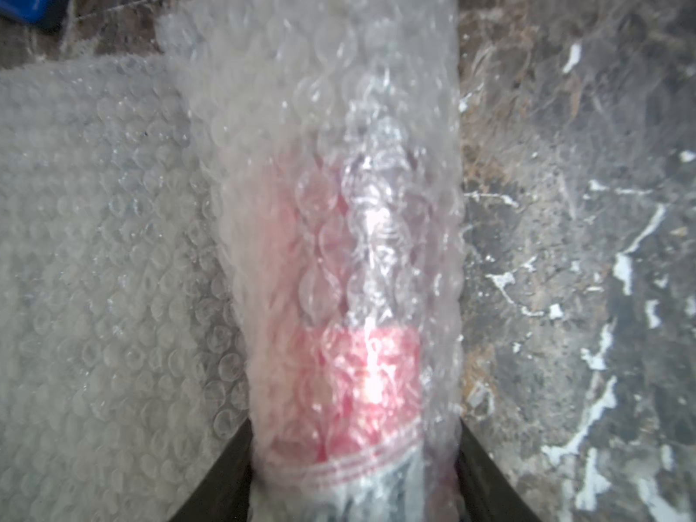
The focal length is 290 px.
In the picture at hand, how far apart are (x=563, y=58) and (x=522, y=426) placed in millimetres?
124

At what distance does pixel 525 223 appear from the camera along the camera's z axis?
10.5 centimetres

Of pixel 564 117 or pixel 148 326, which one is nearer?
pixel 564 117

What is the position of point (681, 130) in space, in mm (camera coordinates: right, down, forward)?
(114, -42, 98)

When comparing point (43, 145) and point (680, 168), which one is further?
point (43, 145)

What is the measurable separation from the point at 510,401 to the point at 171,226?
14.9cm

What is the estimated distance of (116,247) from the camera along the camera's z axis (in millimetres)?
132

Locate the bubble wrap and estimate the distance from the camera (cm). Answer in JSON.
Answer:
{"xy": [75, 254], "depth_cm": 13.6}

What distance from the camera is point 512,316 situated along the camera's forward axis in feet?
0.34

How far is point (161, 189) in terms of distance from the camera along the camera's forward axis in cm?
12.9

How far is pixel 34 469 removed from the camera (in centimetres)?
13.6

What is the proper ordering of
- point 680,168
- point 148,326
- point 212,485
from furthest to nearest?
point 148,326 → point 680,168 → point 212,485

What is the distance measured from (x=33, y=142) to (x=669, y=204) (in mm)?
265

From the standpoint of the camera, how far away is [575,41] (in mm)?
104

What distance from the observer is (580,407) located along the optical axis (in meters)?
0.10

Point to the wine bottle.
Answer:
(358,376)

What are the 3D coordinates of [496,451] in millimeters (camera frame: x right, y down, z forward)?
(53, 64, 104)

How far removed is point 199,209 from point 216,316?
4.3cm

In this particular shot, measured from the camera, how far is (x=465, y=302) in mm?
107
